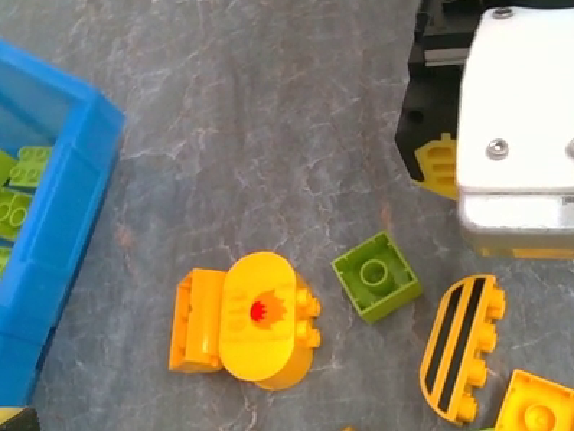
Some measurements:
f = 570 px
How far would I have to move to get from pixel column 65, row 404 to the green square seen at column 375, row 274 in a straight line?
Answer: 0.196 meters
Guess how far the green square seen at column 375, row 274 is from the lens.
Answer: 0.277 meters
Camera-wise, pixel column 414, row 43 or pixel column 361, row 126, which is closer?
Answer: pixel column 414, row 43
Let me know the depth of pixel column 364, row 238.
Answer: 0.304 meters
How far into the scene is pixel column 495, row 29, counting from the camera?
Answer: 0.170 meters
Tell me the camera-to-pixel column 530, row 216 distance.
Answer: 0.139 meters
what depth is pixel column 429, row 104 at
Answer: 0.206 meters
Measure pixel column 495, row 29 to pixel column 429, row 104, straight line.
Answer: 0.041 meters
